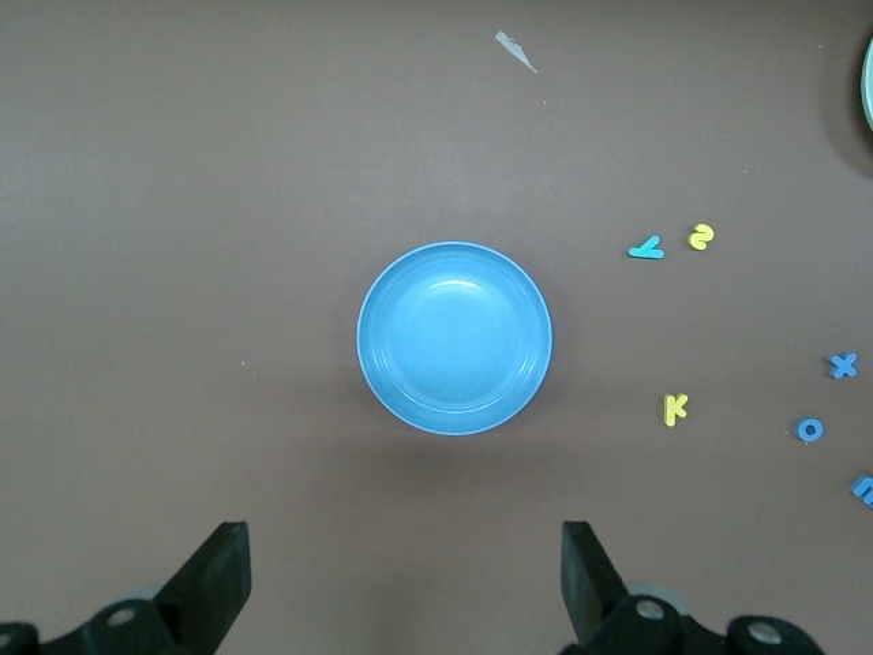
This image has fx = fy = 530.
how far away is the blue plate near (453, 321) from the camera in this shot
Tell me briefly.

Measured from the camera, the blue plate near (453, 321) is 55.1 centimeters away.

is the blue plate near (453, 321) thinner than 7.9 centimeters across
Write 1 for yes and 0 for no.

0

